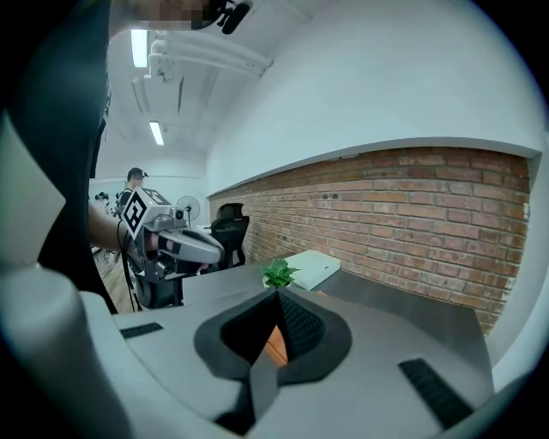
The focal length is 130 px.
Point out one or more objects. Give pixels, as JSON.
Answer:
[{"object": "box", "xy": [276, 343]}]

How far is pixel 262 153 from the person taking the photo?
1.146 meters

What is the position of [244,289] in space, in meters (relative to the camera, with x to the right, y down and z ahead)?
(-0.146, 0.317, 0.561)

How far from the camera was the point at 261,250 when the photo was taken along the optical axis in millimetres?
1532

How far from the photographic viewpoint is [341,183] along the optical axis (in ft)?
2.350

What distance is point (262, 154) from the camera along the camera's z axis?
3.720ft

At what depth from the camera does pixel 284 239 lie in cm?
117.6

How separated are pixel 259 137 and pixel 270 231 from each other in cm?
98.5

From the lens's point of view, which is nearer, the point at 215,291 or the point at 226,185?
the point at 215,291

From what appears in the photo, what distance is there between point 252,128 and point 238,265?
1.602 meters

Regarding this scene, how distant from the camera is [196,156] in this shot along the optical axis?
12.992 feet

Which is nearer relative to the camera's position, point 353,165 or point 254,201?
point 353,165

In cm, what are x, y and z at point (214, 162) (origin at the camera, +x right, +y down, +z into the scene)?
(-147.2, -146.4, 283.7)

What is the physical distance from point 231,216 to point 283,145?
81.8cm

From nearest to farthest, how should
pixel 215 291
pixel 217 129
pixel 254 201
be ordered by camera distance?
pixel 215 291, pixel 254 201, pixel 217 129

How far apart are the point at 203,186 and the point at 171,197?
1.185 m

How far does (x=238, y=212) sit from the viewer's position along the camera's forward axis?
1316 millimetres

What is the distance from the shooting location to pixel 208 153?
3.677m
